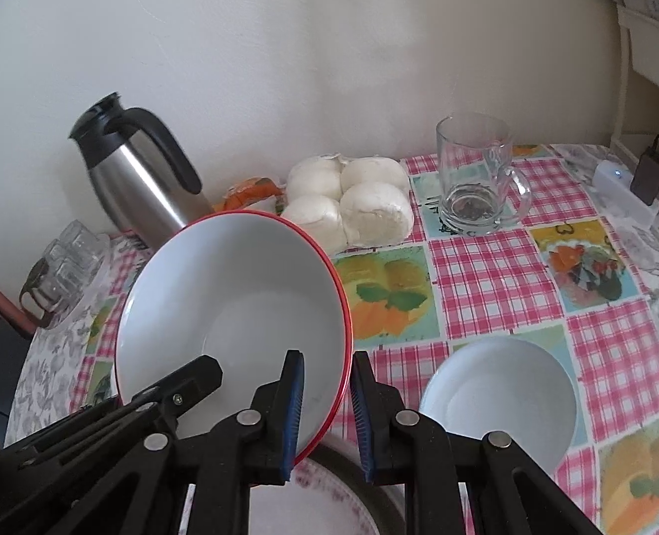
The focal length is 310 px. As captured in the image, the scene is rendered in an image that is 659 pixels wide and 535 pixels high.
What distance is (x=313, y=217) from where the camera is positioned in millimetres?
305

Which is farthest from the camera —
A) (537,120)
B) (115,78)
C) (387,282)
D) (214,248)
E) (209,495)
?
(537,120)

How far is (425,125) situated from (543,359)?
0.393 metres

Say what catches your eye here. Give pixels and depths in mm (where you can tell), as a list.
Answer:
- pink-checked fruit-print cloth (489,271): 281 mm
- empty glass mug (477,175)

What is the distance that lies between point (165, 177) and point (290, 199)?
0.524 ft

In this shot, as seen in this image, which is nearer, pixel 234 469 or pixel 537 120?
pixel 234 469

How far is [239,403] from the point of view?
147mm

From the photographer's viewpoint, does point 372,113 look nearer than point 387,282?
No

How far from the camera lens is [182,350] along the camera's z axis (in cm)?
15.2

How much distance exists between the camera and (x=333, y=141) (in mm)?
465

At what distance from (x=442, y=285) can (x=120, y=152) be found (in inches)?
15.08

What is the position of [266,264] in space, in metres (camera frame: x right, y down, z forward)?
(-0.032, -0.002, 0.152)

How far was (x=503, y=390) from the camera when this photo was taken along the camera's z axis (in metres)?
0.186

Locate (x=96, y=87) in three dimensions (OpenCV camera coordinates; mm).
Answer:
(-397, -319, 343)

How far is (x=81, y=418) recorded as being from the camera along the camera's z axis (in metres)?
0.101

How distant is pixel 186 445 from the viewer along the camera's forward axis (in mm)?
65

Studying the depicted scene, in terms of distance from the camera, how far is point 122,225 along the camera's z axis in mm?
325

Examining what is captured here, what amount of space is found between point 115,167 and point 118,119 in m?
0.059
